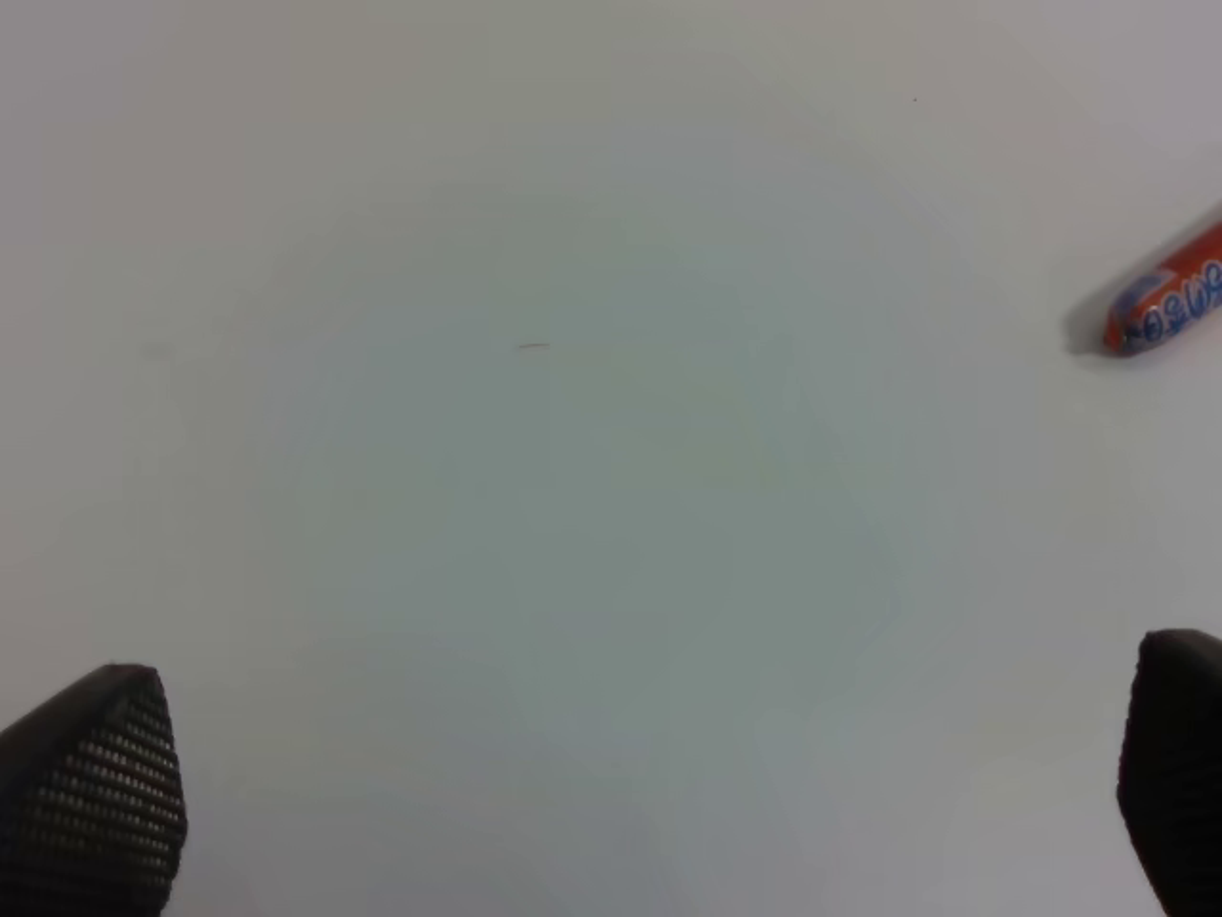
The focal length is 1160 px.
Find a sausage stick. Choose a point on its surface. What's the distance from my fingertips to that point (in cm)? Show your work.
Where the fingertips would meet: at (652, 731), depth ≈ 12.0 cm
Sausage stick: at (1169, 304), depth ≈ 44.2 cm
Ahead = object depth − fingertip depth = 44.2 − 12.0 = 32.2 cm
Right of the fingertips ≈ 20.4 cm
Down from the fingertips ≈ -8.7 cm
Distance = √(ahead² + right² + down²) = √(32.2² + 20.4² + (-8.7)²) = 39.1 cm
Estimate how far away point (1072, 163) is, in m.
0.52
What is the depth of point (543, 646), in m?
0.39
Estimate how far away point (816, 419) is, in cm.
44.1
